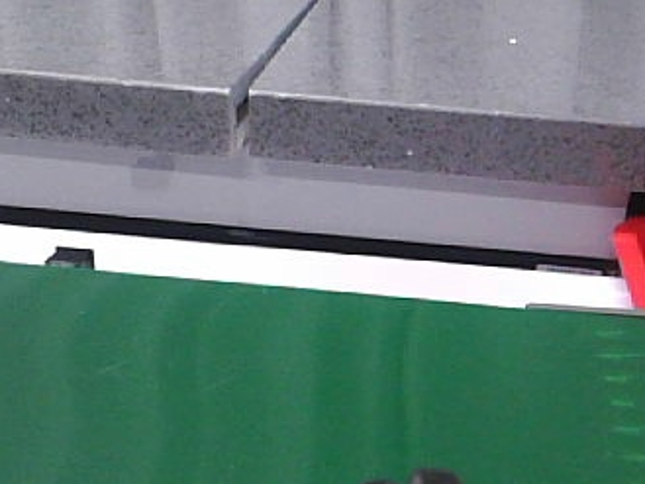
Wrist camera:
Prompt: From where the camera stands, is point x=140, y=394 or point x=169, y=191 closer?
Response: Point x=140, y=394.

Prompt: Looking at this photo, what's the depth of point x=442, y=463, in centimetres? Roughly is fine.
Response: 29 cm.

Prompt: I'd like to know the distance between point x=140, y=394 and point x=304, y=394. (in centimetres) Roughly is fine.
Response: 5 cm.

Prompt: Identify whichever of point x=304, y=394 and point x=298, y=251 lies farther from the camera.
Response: Point x=298, y=251.

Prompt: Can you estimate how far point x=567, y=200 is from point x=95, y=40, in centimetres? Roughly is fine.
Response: 30 cm.

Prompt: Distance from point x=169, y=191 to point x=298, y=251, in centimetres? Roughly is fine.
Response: 8 cm.

